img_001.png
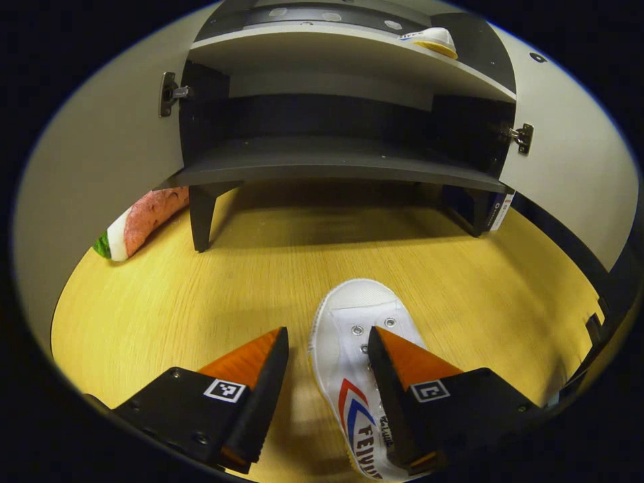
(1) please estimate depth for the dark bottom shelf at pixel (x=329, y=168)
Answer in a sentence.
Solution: Measured from the camera, the dark bottom shelf at pixel (x=329, y=168) is 19.8 centimeters away.
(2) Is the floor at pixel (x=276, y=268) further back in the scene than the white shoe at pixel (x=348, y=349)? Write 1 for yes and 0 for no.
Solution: 1
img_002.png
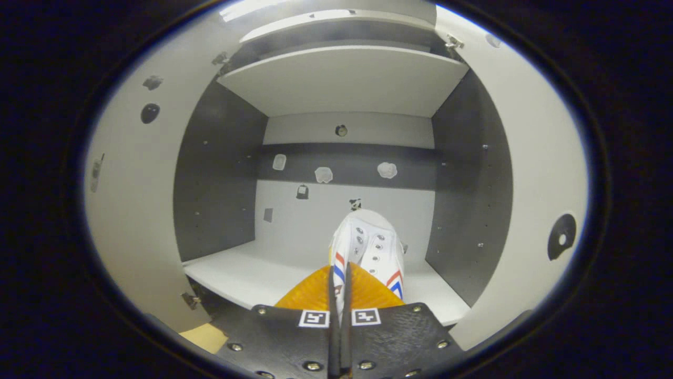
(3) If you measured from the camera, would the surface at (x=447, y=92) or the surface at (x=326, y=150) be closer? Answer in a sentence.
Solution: Of the surface at (x=447, y=92) and the surface at (x=326, y=150), the lower depth value goes to the surface at (x=447, y=92).
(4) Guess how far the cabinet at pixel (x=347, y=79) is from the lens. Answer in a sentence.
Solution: The cabinet at pixel (x=347, y=79) is at a depth of 26.9 centimeters.
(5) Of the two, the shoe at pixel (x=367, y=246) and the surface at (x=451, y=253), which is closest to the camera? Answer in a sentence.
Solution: For the shoe at pixel (x=367, y=246) versus the surface at (x=451, y=253), closer to the camera is the shoe at pixel (x=367, y=246).
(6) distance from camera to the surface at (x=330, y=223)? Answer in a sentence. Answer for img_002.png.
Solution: The camera sees the surface at (x=330, y=223) at a depth of 42.0 centimeters.
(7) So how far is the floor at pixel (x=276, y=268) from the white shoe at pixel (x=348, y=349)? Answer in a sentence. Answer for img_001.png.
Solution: distance from the floor at pixel (x=276, y=268) to the white shoe at pixel (x=348, y=349) is roughly 13.3 centimeters
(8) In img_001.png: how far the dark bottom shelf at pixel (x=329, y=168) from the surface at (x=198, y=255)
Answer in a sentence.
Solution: The vector from the dark bottom shelf at pixel (x=329, y=168) to the surface at (x=198, y=255) has a length of 19.6 centimeters.
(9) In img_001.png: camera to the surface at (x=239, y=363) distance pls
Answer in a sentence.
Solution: Seen from the camera, the surface at (x=239, y=363) lies at a depth of 9.2 centimeters.
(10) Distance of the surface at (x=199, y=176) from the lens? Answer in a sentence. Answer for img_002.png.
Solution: The surface at (x=199, y=176) appears at a camera distance of 25.2 centimeters.
